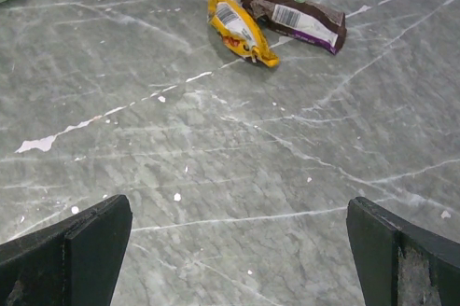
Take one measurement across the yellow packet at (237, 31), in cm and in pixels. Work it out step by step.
Physical size ≈ 4.1 cm
Opposite edges: (223, 41), (253, 20)
Apparent size = √((253 − 223)² + (41 − 20)²) = 37 px
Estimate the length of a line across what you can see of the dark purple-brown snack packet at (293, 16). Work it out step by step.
Physical size ≈ 4.3 cm
Opposite edges: (287, 35), (300, 0)
Apparent size = √((300 − 287)² + (35 − 0)²) = 37 px
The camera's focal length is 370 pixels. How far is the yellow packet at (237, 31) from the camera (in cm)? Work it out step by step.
Distance = focal length × physical size / apparent size = 370 × 4.1 / 37 = 41.0 cm
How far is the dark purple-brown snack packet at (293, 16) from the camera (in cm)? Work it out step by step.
Distance = focal length × physical size / apparent size = 370 × 4.3 / 37 = 43.0 cm
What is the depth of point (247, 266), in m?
0.332
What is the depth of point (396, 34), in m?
0.455
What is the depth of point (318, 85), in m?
0.417
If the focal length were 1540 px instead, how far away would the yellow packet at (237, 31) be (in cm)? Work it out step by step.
Distance = focal length × physical size / apparent size = 1540 × 4.1 / 37 = 170.6 cm
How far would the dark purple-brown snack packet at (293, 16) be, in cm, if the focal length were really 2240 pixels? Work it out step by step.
Distance = focal length × physical size / apparent size = 2240 × 4.3 / 37 = 260.3 cm
